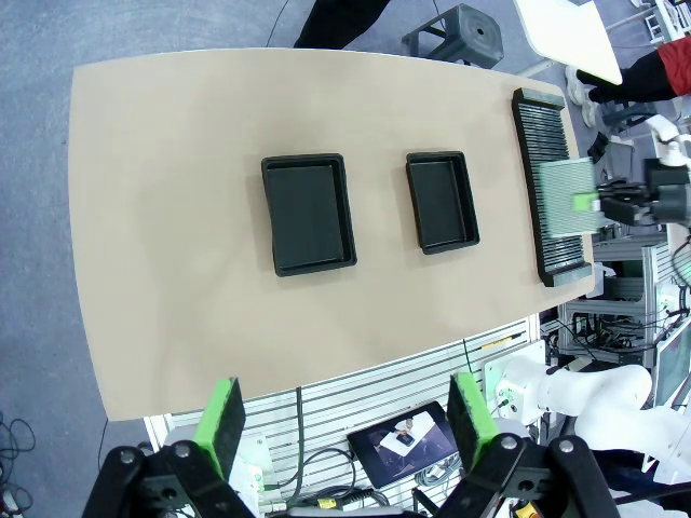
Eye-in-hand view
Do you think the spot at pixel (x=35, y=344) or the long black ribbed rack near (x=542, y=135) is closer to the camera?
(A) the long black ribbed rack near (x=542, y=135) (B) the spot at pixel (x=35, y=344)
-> (A) the long black ribbed rack near (x=542, y=135)
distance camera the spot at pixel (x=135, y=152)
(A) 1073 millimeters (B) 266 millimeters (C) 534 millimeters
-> (C) 534 millimeters
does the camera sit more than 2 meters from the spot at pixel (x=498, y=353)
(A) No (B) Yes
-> (A) No
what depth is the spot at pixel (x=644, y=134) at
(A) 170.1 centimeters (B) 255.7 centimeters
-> (B) 255.7 centimeters
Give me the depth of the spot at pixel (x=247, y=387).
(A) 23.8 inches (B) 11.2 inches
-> (A) 23.8 inches
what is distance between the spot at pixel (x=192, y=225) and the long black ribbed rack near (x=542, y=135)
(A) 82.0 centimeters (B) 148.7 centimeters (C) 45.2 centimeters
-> (A) 82.0 centimeters
